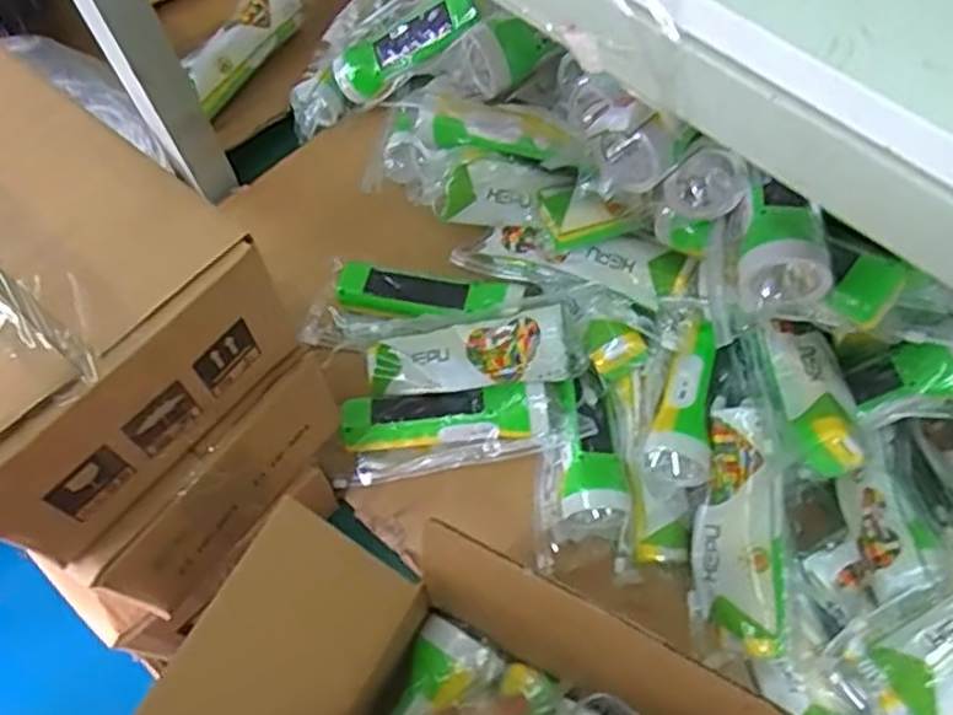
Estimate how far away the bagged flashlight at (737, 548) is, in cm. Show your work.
Edges: (737, 407), (737, 653)
True size ~ 17.4 cm
Size in pixels = 653 - 407 = 246 px
Focal length ~ 770 px
Depth = focal length * true size / size in pixels = 770 * 17.4 / 246 = 54.5 cm
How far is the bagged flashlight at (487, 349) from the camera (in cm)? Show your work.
Edges: (368, 382), (571, 338)
True size ~ 17.1 cm
Size in pixels = sqrt((571 - 368)**2 + (382 - 338)**2) = 208 px
Depth = focal length * true size / size in pixels = 770 * 17.1 / 208 = 63.3 cm
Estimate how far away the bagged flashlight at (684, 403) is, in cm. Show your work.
Edges: (692, 320), (684, 488)
True size ~ 12.9 cm
Size in pixels = sqrt((692 - 684)**2 + (488 - 320)**2) = 168 px
Depth = focal length * true size / size in pixels = 770 * 12.9 / 168 = 59.1 cm
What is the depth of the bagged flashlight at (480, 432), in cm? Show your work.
Edges: (340, 442), (595, 417)
True size ~ 21.0 cm
Size in pixels = sqrt((595 - 340)**2 + (442 - 417)**2) = 256 px
Depth = focal length * true size / size in pixels = 770 * 21.0 / 256 = 63.2 cm
